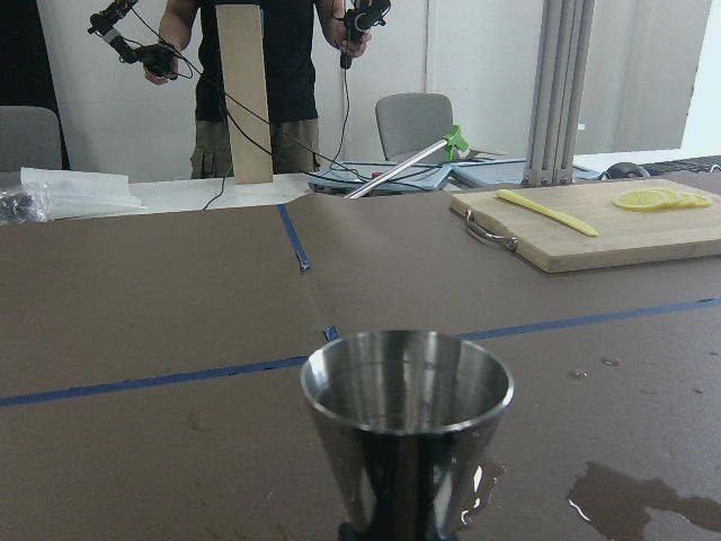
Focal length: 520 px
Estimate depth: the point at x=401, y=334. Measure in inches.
Its depth is about 7.7 inches.
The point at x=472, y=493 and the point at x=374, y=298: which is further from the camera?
The point at x=374, y=298, I'd say.
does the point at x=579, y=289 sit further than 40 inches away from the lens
No.
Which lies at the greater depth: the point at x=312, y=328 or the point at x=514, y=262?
The point at x=514, y=262.
